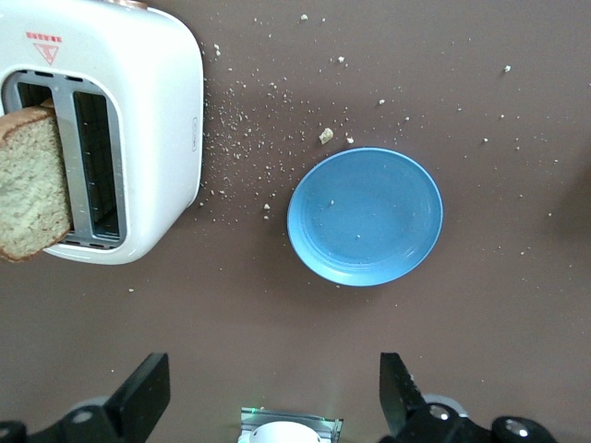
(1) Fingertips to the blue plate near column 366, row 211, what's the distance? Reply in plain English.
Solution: The blue plate near column 366, row 211 sits 33.5cm from the gripper's fingertips.
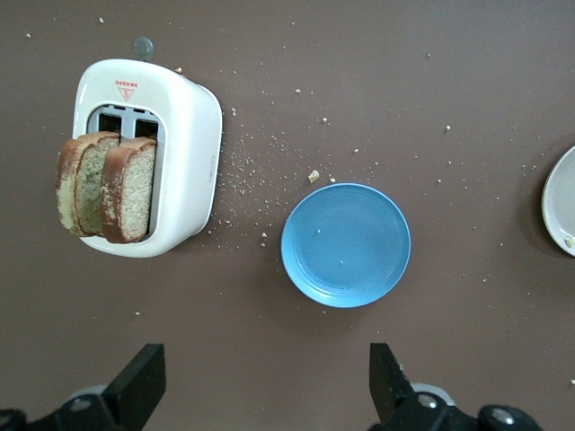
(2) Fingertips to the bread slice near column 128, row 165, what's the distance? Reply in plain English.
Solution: The bread slice near column 128, row 165 sits 24.6cm from the gripper's fingertips.
